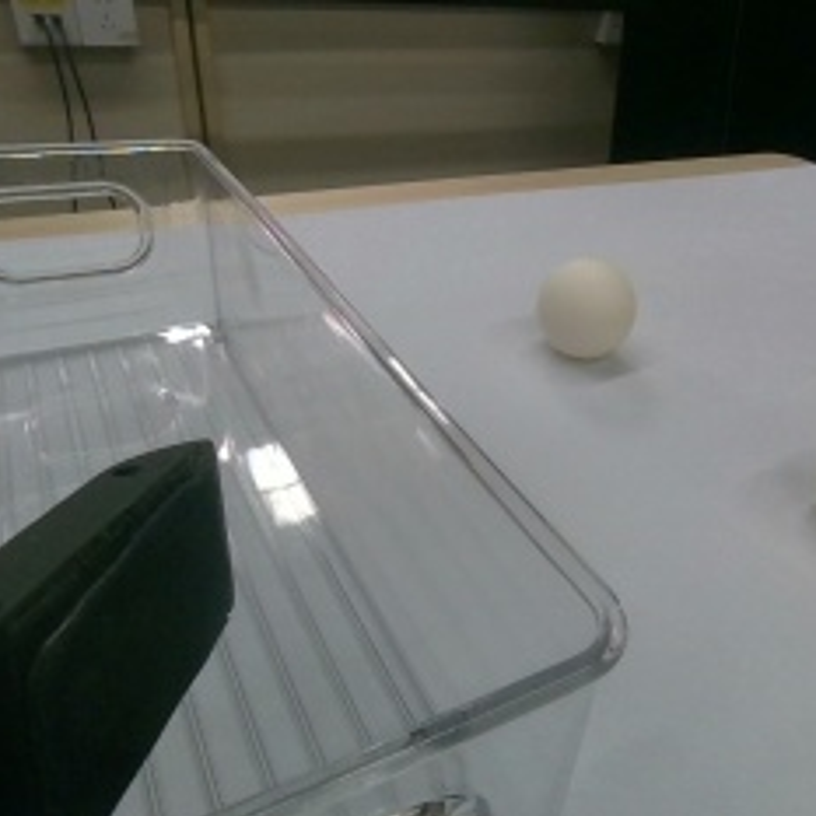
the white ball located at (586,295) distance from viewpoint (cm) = 28.8
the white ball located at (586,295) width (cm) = 3.8
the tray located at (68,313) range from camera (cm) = 28.1
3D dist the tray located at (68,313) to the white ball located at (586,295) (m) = 0.194
